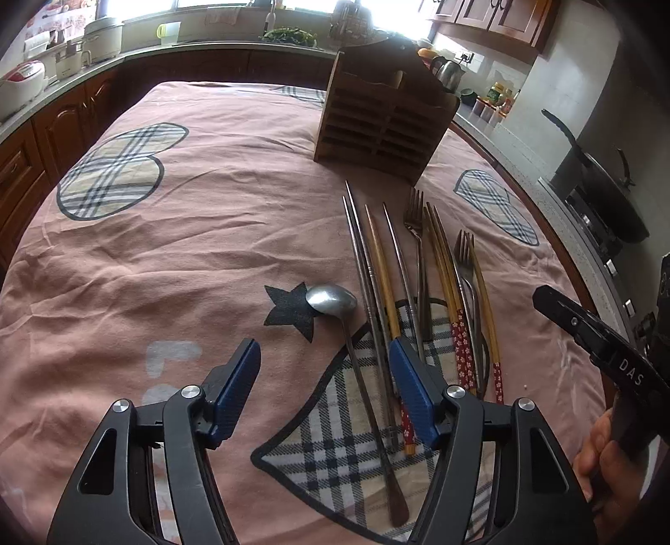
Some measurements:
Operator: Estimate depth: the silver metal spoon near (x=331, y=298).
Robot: 17.6 cm
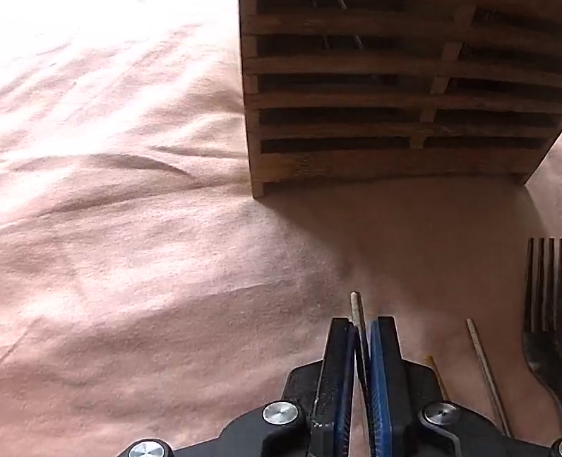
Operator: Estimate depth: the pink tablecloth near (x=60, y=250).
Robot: 16.7 cm
